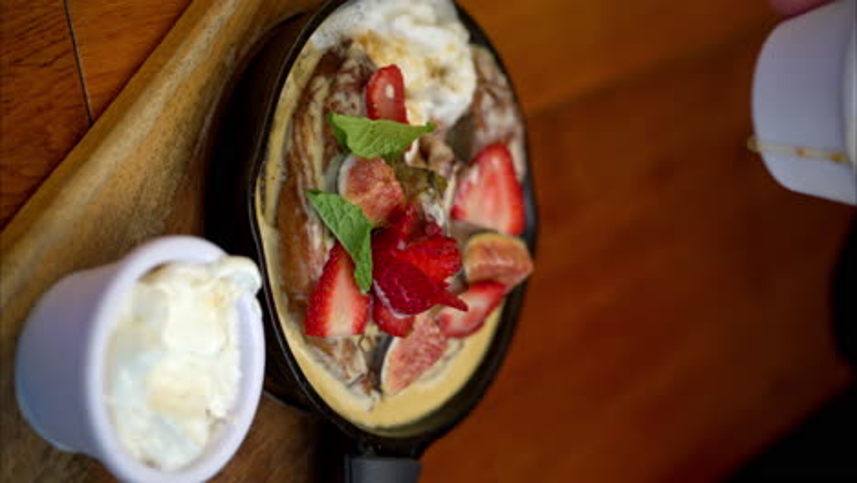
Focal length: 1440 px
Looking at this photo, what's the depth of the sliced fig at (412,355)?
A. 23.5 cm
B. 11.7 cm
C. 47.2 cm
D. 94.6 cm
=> C. 47.2 cm
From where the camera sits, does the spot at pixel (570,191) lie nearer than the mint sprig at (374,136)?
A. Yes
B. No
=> B. No
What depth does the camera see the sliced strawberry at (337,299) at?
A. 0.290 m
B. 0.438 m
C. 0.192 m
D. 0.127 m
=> B. 0.438 m
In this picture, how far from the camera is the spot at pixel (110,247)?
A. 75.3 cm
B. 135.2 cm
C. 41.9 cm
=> C. 41.9 cm
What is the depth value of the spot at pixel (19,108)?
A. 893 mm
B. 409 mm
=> B. 409 mm
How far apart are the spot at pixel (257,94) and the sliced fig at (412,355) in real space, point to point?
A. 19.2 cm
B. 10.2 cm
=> B. 10.2 cm
